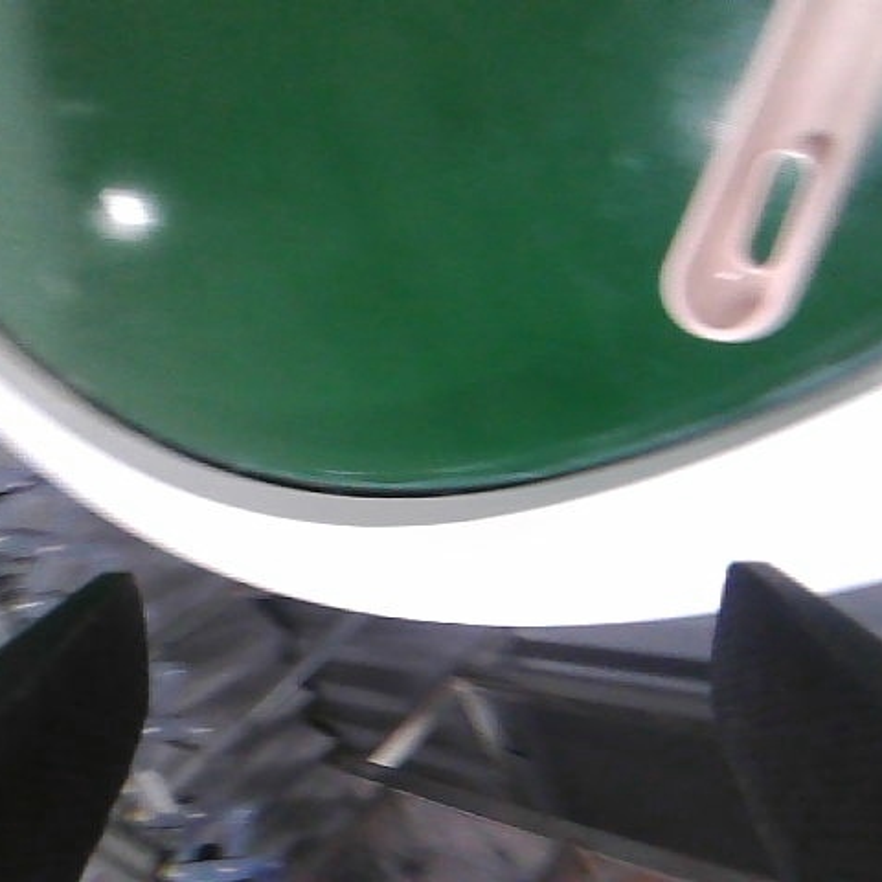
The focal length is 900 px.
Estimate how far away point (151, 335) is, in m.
0.600
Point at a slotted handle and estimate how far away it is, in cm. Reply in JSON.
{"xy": [807, 101], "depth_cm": 20.8}
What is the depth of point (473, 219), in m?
0.384
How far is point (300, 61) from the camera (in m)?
0.407
